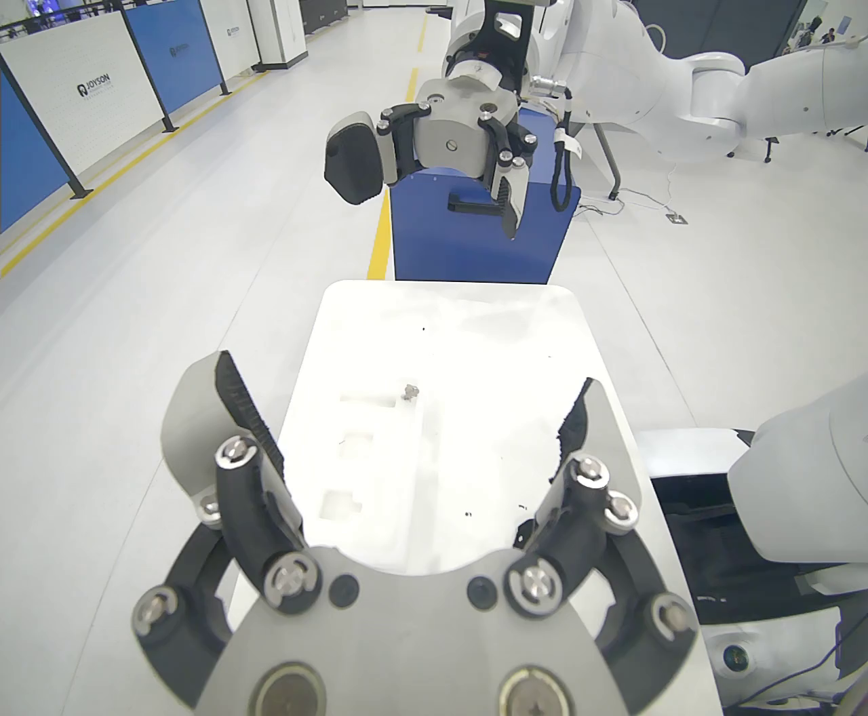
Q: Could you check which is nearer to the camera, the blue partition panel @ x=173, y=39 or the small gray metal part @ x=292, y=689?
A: small gray metal part
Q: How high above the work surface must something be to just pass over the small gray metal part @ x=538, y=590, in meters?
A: 0.430
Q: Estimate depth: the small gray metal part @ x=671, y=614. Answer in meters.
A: 0.060
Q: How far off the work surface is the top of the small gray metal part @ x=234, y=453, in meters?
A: 0.421
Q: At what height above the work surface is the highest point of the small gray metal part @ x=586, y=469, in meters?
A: 0.420
